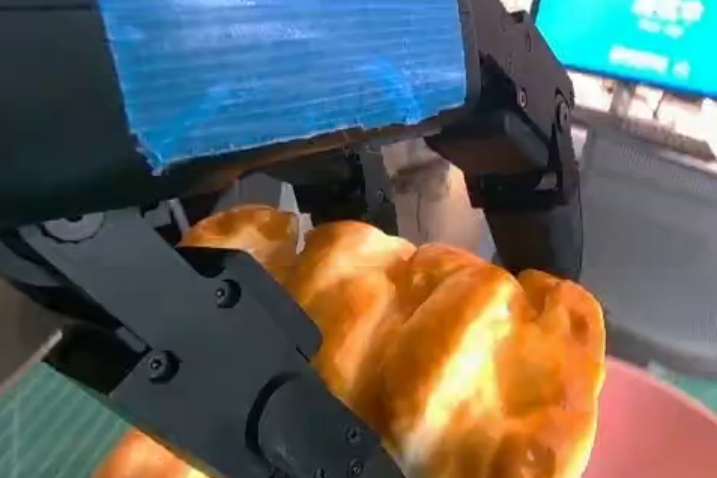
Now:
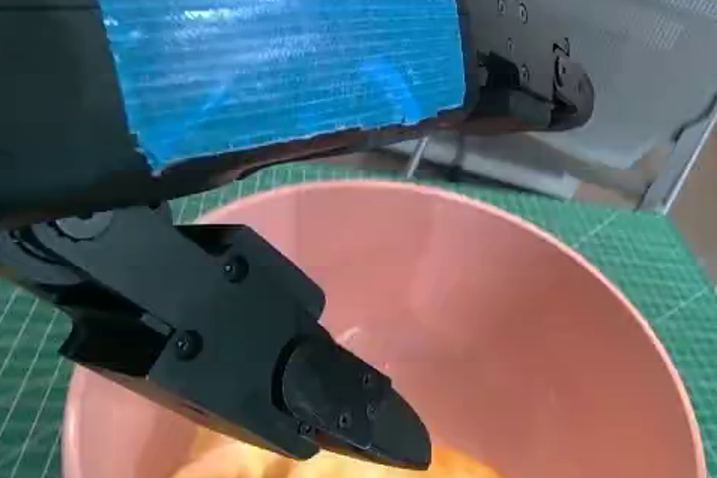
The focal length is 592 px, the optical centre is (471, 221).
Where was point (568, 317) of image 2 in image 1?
[699, 460]
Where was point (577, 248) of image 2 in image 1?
hidden
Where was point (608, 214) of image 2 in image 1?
[710, 390]
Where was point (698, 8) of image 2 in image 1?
out of view
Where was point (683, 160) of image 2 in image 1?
out of view
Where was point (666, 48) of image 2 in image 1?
out of view
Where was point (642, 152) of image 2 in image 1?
out of view
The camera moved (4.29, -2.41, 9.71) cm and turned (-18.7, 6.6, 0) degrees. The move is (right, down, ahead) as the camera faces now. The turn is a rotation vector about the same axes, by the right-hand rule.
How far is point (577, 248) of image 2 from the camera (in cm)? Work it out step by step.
In image 1: hidden, so can't triangulate
Depth by eye ≈ 43.8 cm
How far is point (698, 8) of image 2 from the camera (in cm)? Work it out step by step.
In image 1: out of view, so can't triangulate
Depth by eye ≈ 85.6 cm
